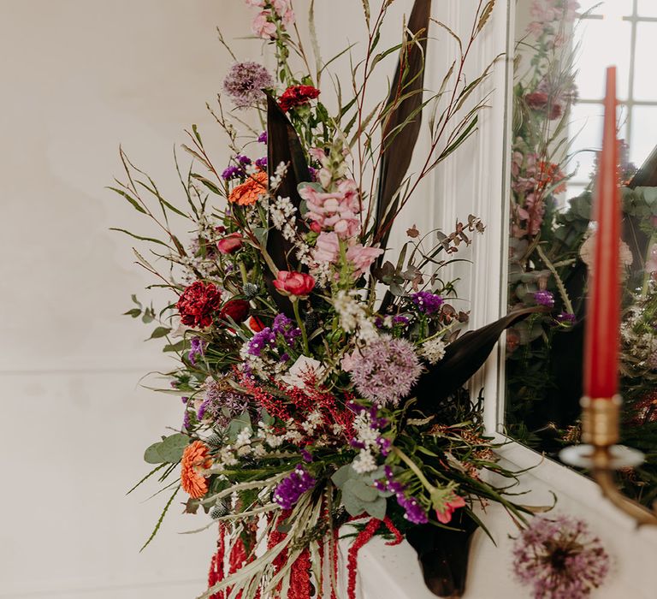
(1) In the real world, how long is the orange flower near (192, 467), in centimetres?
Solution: approximately 7.3 centimetres
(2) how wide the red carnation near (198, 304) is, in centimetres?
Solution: approximately 6.4 centimetres
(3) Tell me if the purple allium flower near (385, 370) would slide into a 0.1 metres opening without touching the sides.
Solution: yes
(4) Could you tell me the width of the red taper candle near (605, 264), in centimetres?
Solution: approximately 1.8 centimetres
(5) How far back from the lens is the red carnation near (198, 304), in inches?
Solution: approximately 45.0 inches
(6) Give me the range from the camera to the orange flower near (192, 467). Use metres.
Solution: approximately 1.122 metres
